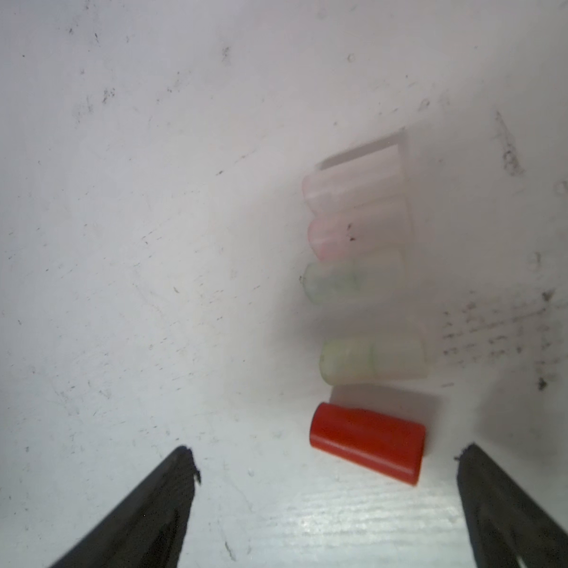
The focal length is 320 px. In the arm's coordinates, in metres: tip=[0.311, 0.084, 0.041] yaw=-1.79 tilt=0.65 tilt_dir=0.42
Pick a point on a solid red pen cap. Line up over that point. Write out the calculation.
Solid red pen cap: at (378, 440)
Where the gripper would land: (347, 434)
Gap right in the picture: about 0.010 m
Gap up in the picture: about -0.001 m
Picture right, in the arm's axes = (cos(yaw), sin(yaw)) = (cos(-1.79), sin(-1.79)) = (-0.217, -0.976)
Picture up, in the arm's axes = (-sin(yaw), cos(yaw)) = (0.976, -0.217)
Move = gap right * picture right + gap up * picture up = 0.010 * (-0.217, -0.976) + (-0.001) * (0.976, -0.217) = (-0.003, -0.010) m
Target = tip + move = (0.311, 0.084) + (-0.003, -0.010) = (0.308, 0.074) m
Distance to move = sqrt((-0.003)^2 + (-0.010)^2) = 0.010 m
Already lined up (within 0.02 m)? 0.010 < 0.02, so yes
